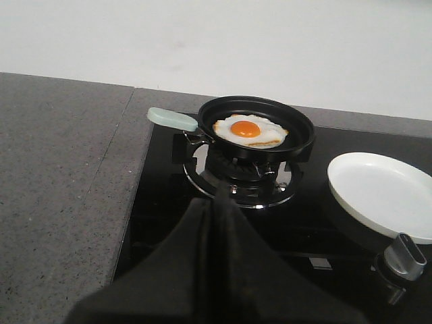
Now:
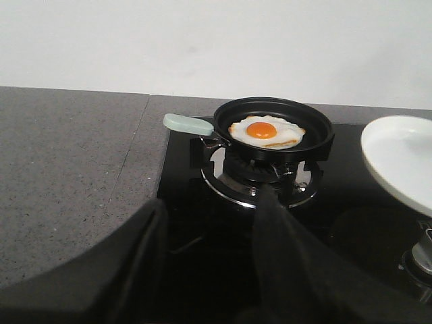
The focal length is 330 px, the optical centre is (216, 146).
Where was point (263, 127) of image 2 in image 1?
[247, 126]
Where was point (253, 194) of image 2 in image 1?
[234, 191]
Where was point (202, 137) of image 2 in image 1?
[186, 132]
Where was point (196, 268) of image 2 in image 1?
hidden
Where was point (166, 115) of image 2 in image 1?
[150, 109]
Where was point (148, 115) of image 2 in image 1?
[132, 108]
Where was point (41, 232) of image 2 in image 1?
[15, 221]
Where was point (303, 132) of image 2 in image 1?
[286, 133]
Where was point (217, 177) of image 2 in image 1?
[199, 173]
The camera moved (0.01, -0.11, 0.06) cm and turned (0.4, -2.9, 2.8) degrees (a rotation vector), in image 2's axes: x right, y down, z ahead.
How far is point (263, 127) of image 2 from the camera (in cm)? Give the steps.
In image 1: (247, 126)
Lens distortion: small
With the camera's turn undone = (247, 126) rotated by (-0.4, 2.9, -2.8) degrees = (263, 126)
Disparity in y = 126 - 127 = -1 px, too small to triangulate
Estimated depth ~ 46.1 cm
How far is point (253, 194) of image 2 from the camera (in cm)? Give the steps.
In image 1: (234, 191)
Lens distortion: small
With the camera's turn undone = (234, 191) rotated by (-0.4, 2.9, -2.8) degrees = (253, 192)
Disparity in y = 192 - 194 = -2 px, too small to triangulate
Estimated depth ~ 44.4 cm
